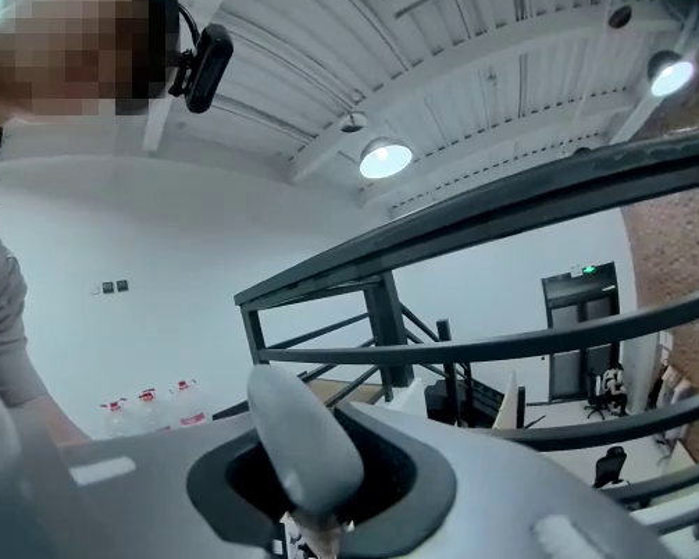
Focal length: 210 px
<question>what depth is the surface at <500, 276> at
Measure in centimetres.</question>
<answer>391.7 centimetres</answer>
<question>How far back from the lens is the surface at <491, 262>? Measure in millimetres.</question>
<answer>4003 millimetres</answer>
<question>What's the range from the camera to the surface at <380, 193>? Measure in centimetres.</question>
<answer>377.8 centimetres</answer>
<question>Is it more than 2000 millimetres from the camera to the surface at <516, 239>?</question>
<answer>yes</answer>
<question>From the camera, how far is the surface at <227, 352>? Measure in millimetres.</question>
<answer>1652 millimetres</answer>
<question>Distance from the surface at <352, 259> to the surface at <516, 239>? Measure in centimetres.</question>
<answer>478.2 centimetres</answer>
